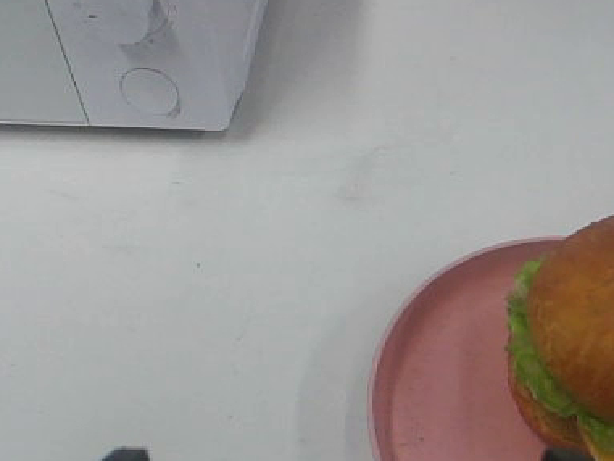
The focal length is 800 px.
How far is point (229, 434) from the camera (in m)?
0.392
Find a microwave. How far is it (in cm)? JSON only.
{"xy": [12, 31], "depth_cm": 47.5}
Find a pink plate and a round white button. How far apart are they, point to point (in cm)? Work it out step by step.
Pink plate: at (455, 447), depth ≈ 37.5 cm
Round white button: at (150, 92), depth ≈ 50.1 cm
Gap across the image ≈ 26.1 cm
Depth gap = 50.1 − 37.5 = 12.6 cm
Straight-line distance = √(gap across the image² + depth gap²) = √(26.1² + 12.6²) = 29.0 cm
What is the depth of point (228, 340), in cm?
42.8
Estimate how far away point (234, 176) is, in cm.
51.3
